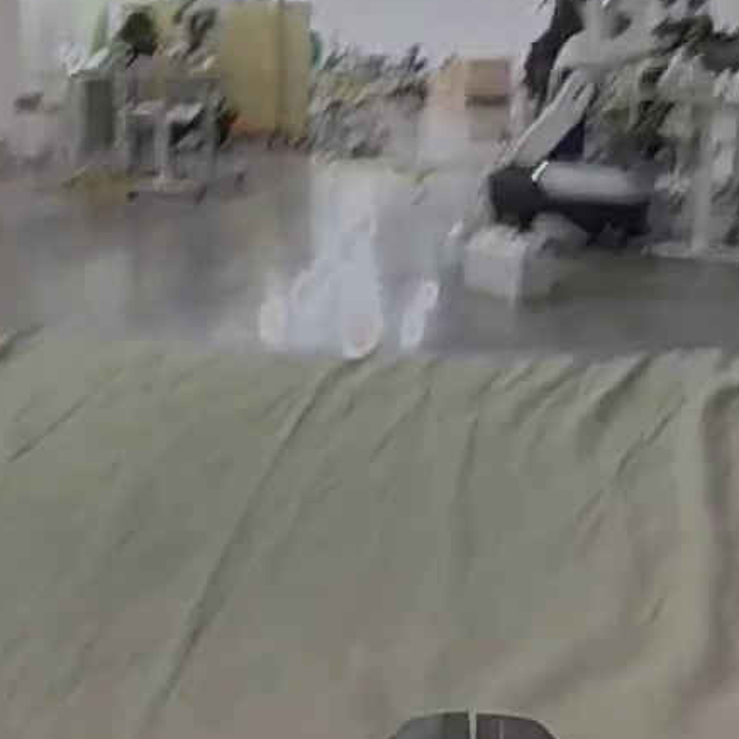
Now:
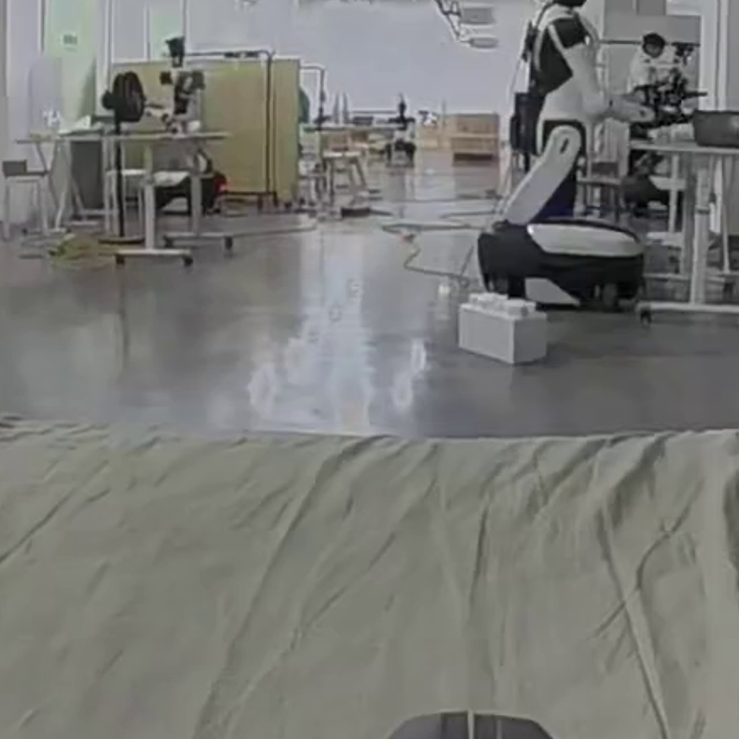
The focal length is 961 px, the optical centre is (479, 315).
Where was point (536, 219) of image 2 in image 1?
[545, 159]
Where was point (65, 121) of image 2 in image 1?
[78, 58]
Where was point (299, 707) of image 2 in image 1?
[299, 573]
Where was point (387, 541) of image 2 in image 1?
[385, 439]
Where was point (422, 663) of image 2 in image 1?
[412, 542]
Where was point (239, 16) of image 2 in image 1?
out of view
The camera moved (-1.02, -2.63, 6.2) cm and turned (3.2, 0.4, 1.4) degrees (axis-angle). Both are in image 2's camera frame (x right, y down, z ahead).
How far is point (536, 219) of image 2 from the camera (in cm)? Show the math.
Match in image 1: (545, 159)
Lens distortion: small
With the camera's turn undone = (545, 159) rotated by (-3.2, -0.4, -1.4) degrees = (535, 212)
Shift in y = 212 - 219 = -7 px, too small to triangulate
Depth ≈ 422.0 cm
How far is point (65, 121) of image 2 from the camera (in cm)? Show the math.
Match in image 1: (78, 58)
Lens distortion: too large to triangulate
Depth ≈ 712.9 cm
